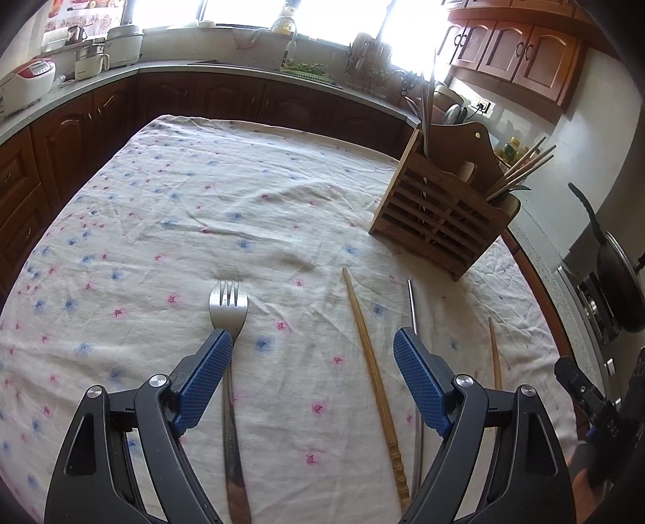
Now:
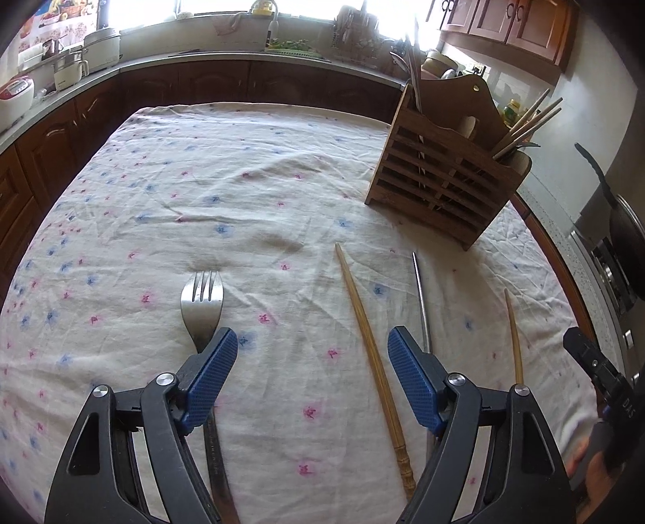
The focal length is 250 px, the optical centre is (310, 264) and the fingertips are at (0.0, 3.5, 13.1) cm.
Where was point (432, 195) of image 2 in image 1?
[429, 230]
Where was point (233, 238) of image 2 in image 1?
[254, 254]
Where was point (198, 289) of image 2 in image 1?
[225, 295]
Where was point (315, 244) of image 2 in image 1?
[325, 266]
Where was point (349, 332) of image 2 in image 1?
[352, 343]
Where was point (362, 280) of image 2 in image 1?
[364, 300]
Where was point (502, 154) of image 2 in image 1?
[494, 196]
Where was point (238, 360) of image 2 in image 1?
[256, 360]
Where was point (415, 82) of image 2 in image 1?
[425, 129]
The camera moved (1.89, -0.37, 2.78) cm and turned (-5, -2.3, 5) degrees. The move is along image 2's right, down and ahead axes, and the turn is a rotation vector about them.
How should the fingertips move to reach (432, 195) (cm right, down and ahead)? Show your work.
Same point in image 1: (429, 230)
Lens distortion: too large to triangulate
Depth ≈ 22.9 cm
Right of the camera ≈ 12.6 cm
Down from the camera ≈ -7.2 cm
Offset = (right, down, depth) - fingertips = (12.6, -7.2, 22.9) - (0.0, 3.5, 13.1) = (12.6, -10.7, 9.8) cm
Would the fingertips close on that exact spot? no
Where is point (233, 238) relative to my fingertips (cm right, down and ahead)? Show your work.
Same point in image 1: (254, 254)
Lens distortion: small
Without the rotation = (254, 254) rotated by (5, 2.3, -5) degrees = (263, 237)
Shift in x = 263 - 233 = 30 px
Pixels from centre = 263 - 310 = -47 px
Depth = (focal length * move right - pixels from centre * move ahead) / shift = (250 * 1.89 - (-47) * 2.78) / 30 = (472.5 - (-130.66)) / 30 = 603.16 / 30 = 20.1 cm
Right of the camera ≈ -6.4 cm
Down from the camera ≈ -2.2 cm
Offset = (right, down, depth) - fingertips = (-6.4, -2.2, 20.1) - (0.0, 3.5, 13.1) = (-6.4, -5.7, 7.0) cm
Would the fingertips close on that exact spot? no
